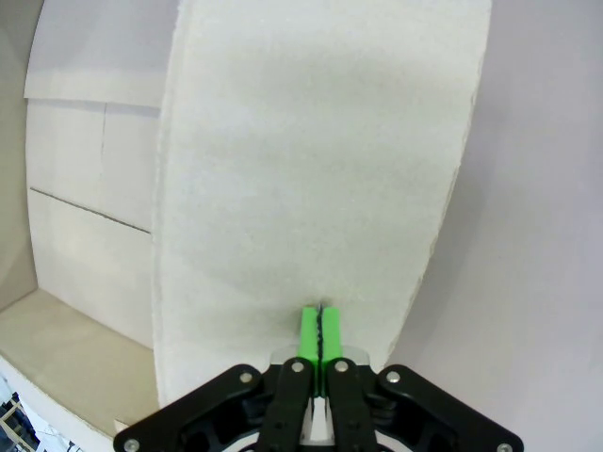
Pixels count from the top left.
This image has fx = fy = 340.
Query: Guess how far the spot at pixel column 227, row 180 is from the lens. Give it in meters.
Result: 0.115 m
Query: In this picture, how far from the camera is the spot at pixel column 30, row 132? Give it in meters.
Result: 0.248 m
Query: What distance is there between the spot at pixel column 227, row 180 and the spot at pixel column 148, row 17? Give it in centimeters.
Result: 18.2 cm
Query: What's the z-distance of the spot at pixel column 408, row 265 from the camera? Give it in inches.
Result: 4.9 in
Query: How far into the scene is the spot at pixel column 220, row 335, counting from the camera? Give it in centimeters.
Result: 13.7 cm
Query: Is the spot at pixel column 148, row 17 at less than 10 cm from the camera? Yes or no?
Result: no
